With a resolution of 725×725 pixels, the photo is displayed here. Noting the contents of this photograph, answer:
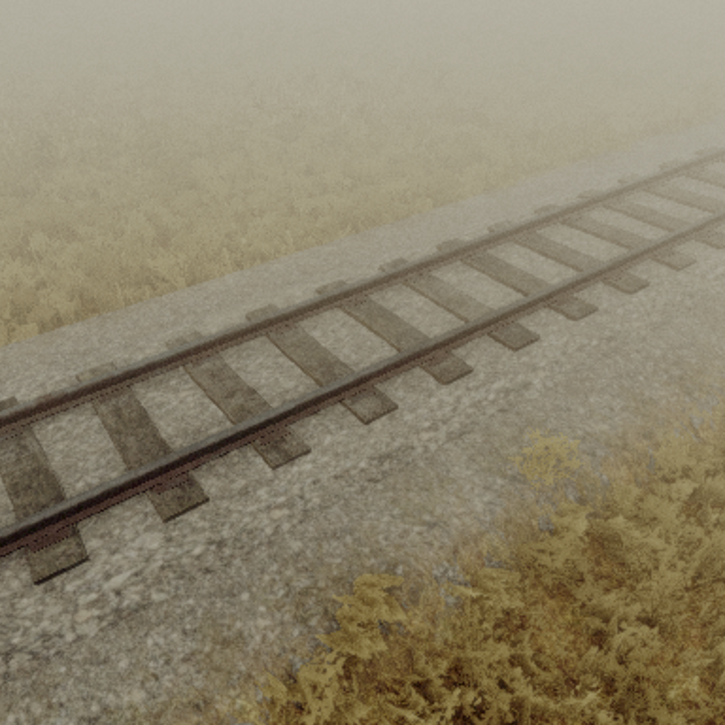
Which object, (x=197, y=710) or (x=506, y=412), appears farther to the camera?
(x=506, y=412)

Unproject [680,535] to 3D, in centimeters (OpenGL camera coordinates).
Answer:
(287, -159, -565)

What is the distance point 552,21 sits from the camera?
27145mm

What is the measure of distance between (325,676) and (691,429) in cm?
490

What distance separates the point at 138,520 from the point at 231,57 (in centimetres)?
1970

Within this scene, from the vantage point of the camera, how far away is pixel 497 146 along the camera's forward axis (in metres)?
13.6

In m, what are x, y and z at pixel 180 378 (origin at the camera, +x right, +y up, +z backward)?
(-2.04, -0.19, -6.59)

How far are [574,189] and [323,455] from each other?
312 inches

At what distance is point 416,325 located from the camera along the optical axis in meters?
7.56

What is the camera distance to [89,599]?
4.41m

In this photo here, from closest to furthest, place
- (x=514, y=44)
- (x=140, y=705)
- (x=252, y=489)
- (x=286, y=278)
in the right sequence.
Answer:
1. (x=140, y=705)
2. (x=252, y=489)
3. (x=286, y=278)
4. (x=514, y=44)

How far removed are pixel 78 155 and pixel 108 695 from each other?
12.1 meters

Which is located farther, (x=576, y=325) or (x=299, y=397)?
(x=576, y=325)

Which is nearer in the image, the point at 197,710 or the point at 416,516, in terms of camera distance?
the point at 197,710

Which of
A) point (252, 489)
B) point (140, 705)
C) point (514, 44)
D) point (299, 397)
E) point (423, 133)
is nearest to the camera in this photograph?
point (140, 705)

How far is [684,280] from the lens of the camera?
862 centimetres

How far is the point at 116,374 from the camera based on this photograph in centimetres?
625

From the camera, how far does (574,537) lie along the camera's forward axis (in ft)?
17.0

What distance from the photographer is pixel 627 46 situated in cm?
2303

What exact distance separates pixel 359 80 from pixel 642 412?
52.5 feet

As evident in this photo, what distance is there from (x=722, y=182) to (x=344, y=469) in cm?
952

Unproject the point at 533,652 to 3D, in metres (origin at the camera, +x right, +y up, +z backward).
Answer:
(1.32, -2.27, -4.68)

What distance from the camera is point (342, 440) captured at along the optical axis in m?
5.88
